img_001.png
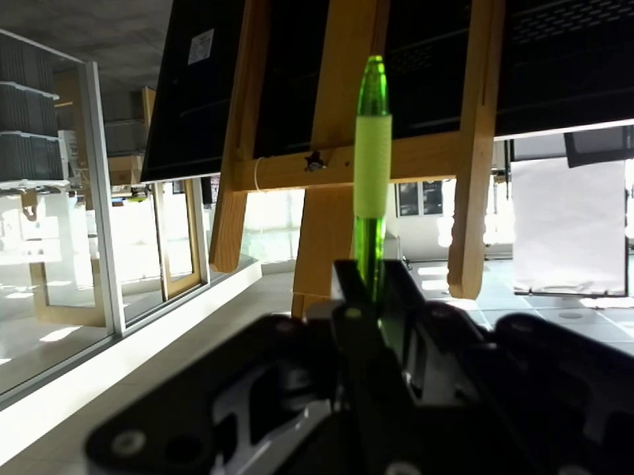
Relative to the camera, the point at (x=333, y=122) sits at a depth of 0.83 m.
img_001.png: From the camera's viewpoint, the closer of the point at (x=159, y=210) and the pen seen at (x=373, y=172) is the pen seen at (x=373, y=172).
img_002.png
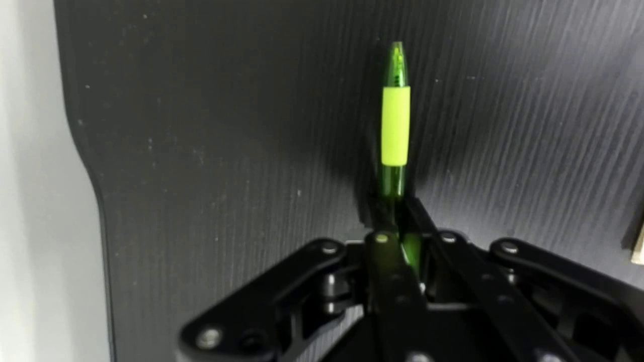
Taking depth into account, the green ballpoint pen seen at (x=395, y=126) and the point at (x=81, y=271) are 0.20 m apart.
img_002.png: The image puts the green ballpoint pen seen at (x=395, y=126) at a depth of 0.16 m.
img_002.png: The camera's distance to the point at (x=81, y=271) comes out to 0.21 m.
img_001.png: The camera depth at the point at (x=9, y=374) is 2.99 m.
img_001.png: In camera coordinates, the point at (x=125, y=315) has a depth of 4.38 m.
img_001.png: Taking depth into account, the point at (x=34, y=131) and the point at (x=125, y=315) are 1.82 m apart.
